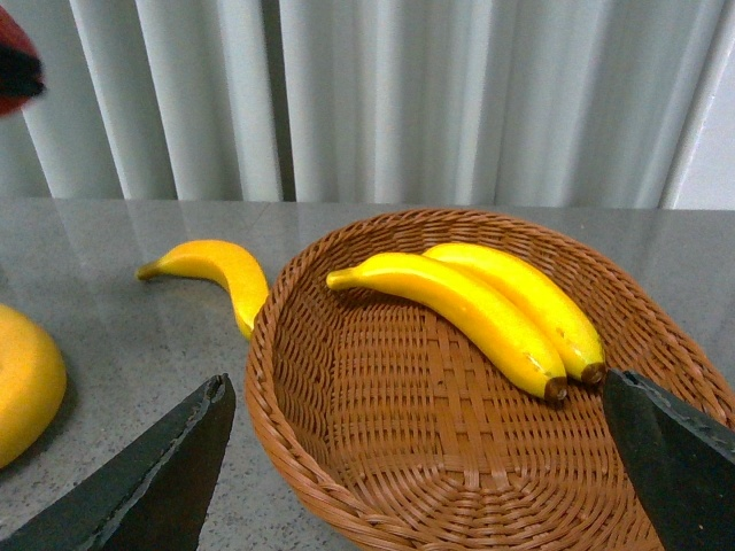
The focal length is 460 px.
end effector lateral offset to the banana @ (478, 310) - Right by 7.0 cm
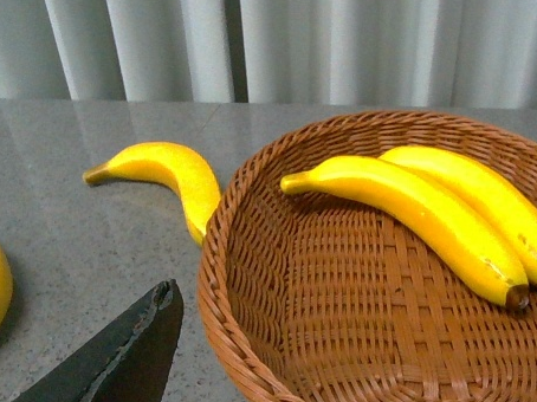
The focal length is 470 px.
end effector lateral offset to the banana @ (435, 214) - Right by 7.2 cm
